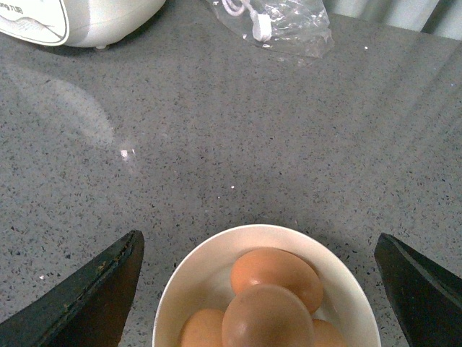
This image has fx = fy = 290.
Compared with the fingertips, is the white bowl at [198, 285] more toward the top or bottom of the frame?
bottom
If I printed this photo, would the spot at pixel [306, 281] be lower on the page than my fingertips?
yep
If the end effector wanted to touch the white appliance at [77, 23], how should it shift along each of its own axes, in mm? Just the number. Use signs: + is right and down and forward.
-166, -60, 255
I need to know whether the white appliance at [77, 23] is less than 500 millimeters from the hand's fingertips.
yep
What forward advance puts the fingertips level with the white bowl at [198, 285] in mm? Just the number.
44
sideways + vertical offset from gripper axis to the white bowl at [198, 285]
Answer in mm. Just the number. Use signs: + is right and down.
-29, 77
